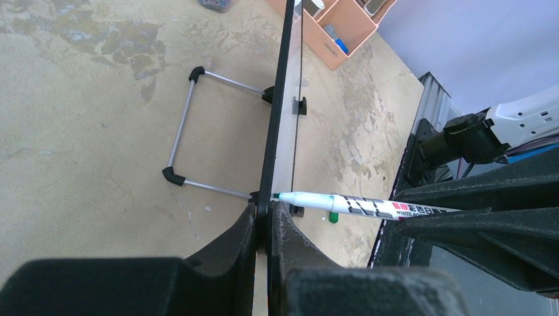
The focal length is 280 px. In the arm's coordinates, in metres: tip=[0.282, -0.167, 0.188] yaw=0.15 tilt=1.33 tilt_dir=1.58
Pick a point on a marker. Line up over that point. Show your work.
Marker: at (387, 210)
Going straight down, the gripper lands at: (187, 253)
Error right in the image: about 0.055 m
Error up in the image: about -0.001 m
Image right, in the arm's axes = (cos(yaw), sin(yaw)) = (cos(0.15), sin(0.15)) = (0.989, 0.149)
Image up, in the arm's axes = (-sin(yaw), cos(yaw)) = (-0.149, 0.989)
Move = error right * image right + error up * image up = 0.055 * (0.989, 0.149) + (-0.001) * (-0.149, 0.989) = (0.055, 0.007) m
New position = tip + move = (0.282, -0.167) + (0.055, 0.007) = (0.337, -0.160) m
Length of the move = sqrt(0.055^2 + 0.007^2) = 0.055 m
Lined up before the move (within 0.02 m)? 0.055 >= 0.02, so no
